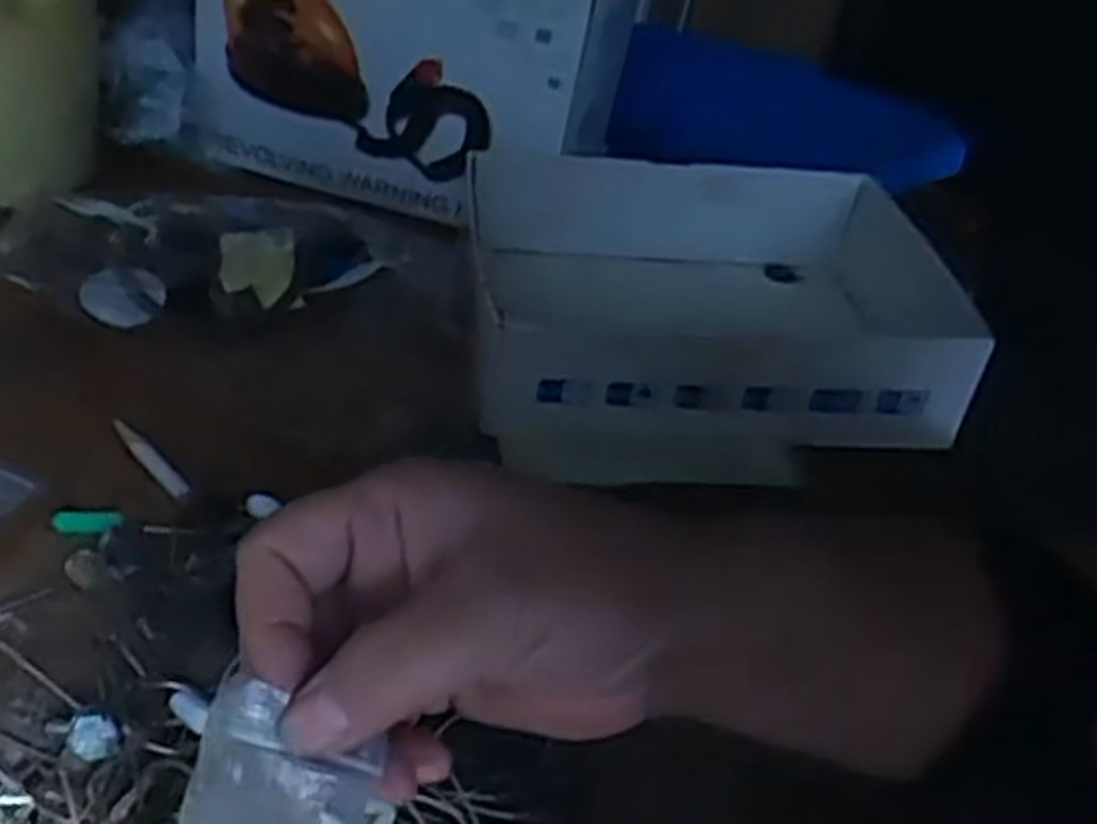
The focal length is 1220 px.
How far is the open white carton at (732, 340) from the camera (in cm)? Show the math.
Endpoints: (479, 324), (990, 331)
Real size: about 23.5 cm
Apparent size = sqrt((990 - 479)^2 + (331 - 324)^2) = 511 px
Depth = focal length * real size / apparent size = 1220 * 23.5 / 511 = 56.1 cm
